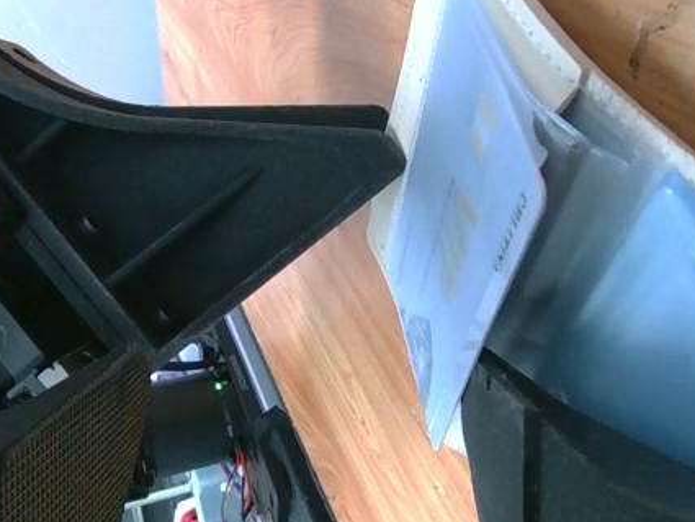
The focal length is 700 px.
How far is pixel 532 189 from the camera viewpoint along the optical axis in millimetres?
110

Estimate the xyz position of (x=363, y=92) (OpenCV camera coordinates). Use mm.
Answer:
(5, -50, 210)

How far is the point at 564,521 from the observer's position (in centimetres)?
8.2

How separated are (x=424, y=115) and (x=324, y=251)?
0.379ft

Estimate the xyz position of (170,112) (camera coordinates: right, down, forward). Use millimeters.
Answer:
(-46, -39, 182)

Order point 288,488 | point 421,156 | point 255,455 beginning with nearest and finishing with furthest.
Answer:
point 421,156 < point 288,488 < point 255,455

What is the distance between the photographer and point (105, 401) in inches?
4.63

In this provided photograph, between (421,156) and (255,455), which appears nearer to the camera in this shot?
(421,156)

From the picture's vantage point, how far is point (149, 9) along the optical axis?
60.2 cm

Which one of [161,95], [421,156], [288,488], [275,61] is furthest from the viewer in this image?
[161,95]

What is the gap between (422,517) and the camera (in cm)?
22.2

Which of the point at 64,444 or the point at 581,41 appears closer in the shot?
the point at 64,444

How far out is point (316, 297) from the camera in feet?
0.94

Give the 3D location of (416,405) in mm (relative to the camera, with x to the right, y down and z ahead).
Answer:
(21, 43, 212)

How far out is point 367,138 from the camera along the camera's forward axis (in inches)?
6.97

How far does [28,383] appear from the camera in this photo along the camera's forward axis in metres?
0.16

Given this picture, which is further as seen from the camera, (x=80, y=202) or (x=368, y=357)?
(x=368, y=357)

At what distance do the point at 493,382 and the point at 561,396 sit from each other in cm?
1.5

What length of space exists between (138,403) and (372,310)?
0.350ft

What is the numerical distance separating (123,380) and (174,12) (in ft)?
1.40

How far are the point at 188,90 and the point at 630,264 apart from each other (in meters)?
0.43

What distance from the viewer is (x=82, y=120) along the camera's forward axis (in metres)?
0.17

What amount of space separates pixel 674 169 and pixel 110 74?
1.966ft
